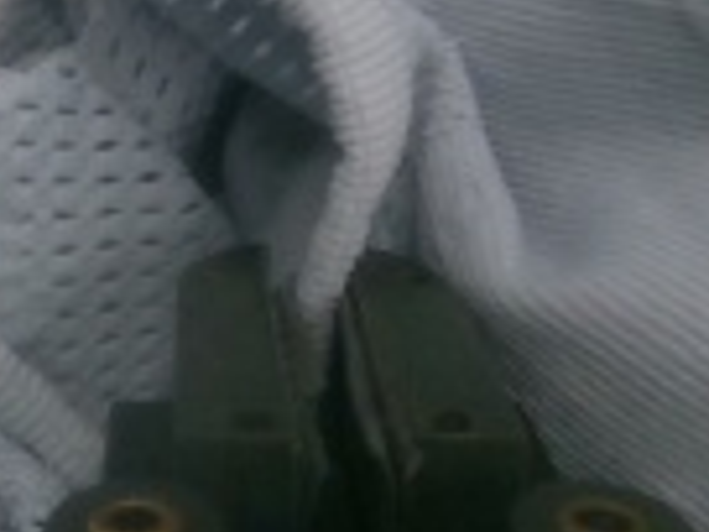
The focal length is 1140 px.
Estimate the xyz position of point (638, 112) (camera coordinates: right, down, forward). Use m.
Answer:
(0.024, -0.013, 0.101)

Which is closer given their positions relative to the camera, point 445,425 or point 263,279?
point 445,425

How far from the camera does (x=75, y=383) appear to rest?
4.39 inches

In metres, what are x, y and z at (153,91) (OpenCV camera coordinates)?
(-0.020, -0.017, 0.109)

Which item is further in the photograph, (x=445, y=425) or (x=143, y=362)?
(x=143, y=362)

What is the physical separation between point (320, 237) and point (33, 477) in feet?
0.12

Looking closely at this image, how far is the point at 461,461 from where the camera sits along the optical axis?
3.02 inches

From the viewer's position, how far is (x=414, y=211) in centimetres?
10.5

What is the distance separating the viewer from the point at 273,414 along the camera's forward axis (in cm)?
8.1

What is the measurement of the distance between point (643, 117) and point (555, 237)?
12mm

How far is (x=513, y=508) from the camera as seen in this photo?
73 mm

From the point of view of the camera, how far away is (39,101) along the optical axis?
108 mm

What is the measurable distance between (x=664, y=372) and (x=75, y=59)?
6.1 cm

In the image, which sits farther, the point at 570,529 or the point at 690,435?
the point at 690,435

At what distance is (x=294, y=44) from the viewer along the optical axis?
97mm

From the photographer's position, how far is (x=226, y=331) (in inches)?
3.61

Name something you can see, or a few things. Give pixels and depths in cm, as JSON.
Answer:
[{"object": "garment", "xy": [654, 44], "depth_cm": 9.9}]

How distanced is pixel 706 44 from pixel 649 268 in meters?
0.02
